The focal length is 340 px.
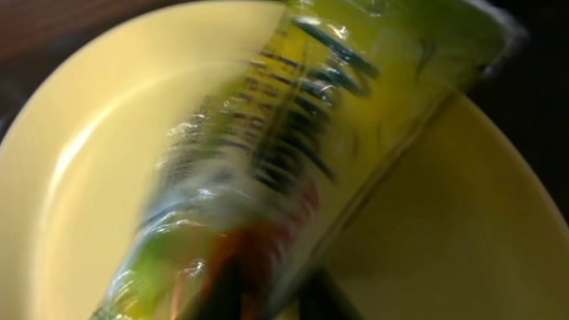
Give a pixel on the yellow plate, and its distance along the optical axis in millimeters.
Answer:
(69, 182), 121 millimeters

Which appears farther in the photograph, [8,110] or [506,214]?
[8,110]

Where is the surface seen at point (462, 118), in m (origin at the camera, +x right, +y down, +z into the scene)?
(0.045, -0.011, 0.089)

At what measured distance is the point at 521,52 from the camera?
3.58 inches

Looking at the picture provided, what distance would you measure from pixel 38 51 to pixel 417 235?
0.169 m

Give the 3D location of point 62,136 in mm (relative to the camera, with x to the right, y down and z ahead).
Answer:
(-80, -9, 116)

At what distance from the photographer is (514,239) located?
0.086 metres

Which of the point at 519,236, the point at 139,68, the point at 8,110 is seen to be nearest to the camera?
the point at 519,236

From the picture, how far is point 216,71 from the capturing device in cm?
10.5

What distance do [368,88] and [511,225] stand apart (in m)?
0.049

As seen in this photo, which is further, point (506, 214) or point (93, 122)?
point (93, 122)

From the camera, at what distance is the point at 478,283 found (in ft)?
0.291

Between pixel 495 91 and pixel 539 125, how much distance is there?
0.044ft

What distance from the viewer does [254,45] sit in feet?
0.321

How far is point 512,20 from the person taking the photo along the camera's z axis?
91 millimetres

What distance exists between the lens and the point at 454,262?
3.57 inches

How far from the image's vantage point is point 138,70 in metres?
0.109

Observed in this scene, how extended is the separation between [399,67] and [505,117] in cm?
3.0

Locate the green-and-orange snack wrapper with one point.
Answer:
(287, 151)
